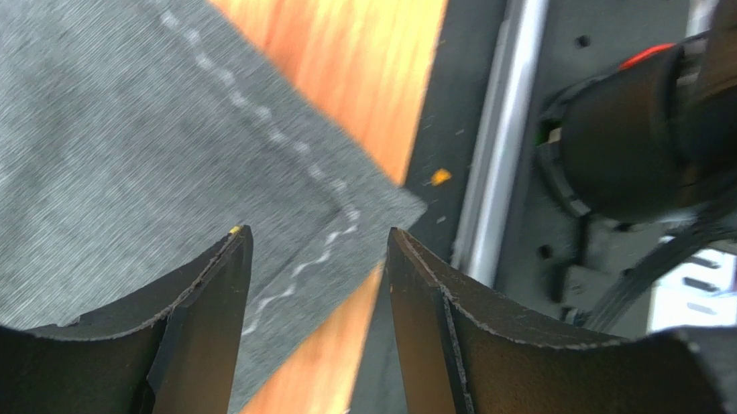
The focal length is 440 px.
the napkin seen at (67, 121) offset left or right - Left by 10.3 cm.
the napkin seen at (67, 121) depth from viewpoint - 17.5 cm.
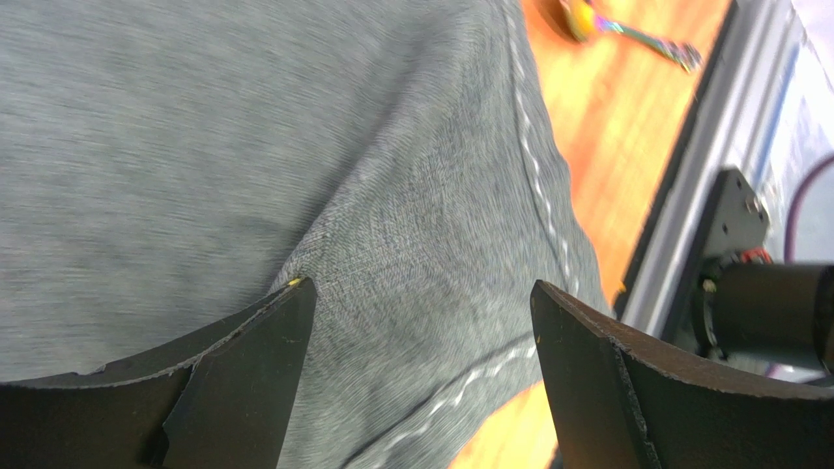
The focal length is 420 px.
the napkin seen at (417, 208) offset left or right - Left by 0.2 cm.
the cloth seen at (244, 127) depth from viewpoint - 14.4 cm.
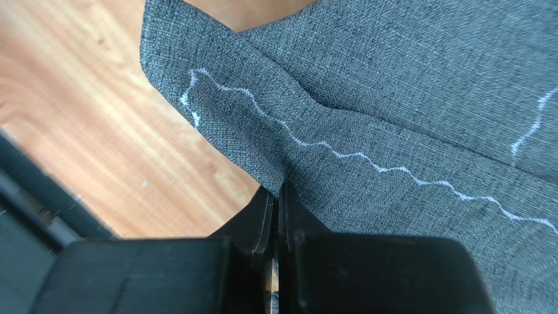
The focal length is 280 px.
the grey cloth seen at (392, 98) offset left or right - Right by 5.8 cm.
the grey cloth seen at (392, 98) depth from viewpoint - 13.7 cm.
